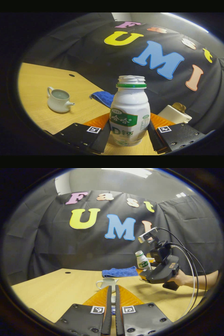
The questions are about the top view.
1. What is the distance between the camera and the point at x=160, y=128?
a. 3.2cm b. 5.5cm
b. 5.5cm
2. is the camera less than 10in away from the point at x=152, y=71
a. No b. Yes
a. No
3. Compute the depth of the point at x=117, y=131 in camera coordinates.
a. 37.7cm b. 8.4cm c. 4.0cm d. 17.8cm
b. 8.4cm
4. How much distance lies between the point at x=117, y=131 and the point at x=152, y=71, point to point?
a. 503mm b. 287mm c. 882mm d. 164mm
a. 503mm
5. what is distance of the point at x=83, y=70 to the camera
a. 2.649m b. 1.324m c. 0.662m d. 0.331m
c. 0.662m
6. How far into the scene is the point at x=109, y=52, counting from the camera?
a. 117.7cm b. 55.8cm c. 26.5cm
b. 55.8cm
